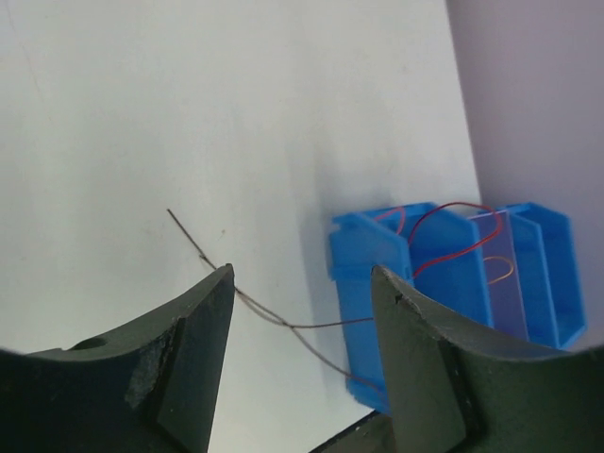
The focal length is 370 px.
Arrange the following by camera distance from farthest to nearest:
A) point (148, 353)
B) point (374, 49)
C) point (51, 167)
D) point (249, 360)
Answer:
point (374, 49), point (249, 360), point (51, 167), point (148, 353)

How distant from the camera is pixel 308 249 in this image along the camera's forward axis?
423 mm

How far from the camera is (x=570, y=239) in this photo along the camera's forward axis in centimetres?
64.5

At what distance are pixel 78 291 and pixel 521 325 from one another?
610 millimetres

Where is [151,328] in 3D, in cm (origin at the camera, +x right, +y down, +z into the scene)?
(-3.5, 2.3, 8.4)

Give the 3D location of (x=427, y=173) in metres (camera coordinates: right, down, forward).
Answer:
(0.194, -0.090, 0.587)

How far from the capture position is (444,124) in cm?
63.9

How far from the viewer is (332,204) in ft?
1.488

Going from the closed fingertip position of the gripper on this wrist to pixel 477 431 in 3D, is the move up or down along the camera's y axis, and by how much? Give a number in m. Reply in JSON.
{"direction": "down", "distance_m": 0.018}

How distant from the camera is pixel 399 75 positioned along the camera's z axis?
22.50 inches

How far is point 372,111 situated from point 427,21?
264 millimetres

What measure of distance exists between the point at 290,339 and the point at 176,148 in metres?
0.225

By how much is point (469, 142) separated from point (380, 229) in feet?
1.410

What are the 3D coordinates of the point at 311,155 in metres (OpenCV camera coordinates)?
(0.008, -0.089, 0.442)

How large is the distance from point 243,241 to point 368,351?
0.186 meters

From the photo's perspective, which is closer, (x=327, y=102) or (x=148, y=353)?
(x=148, y=353)

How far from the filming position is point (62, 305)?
27.3cm

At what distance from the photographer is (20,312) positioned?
25.8cm

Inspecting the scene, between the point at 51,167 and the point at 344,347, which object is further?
the point at 344,347

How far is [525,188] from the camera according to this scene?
0.701 meters

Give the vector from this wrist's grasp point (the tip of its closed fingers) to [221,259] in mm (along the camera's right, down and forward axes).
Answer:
(-79, 11, 207)

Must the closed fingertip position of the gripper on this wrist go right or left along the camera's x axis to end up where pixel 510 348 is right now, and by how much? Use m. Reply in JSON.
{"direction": "right", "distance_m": 0.039}

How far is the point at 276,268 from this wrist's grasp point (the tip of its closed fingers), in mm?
247

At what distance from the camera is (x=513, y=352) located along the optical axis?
64mm

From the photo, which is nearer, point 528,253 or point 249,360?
point 249,360

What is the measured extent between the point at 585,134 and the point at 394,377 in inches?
27.96

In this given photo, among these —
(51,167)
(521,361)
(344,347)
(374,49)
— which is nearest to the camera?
(521,361)
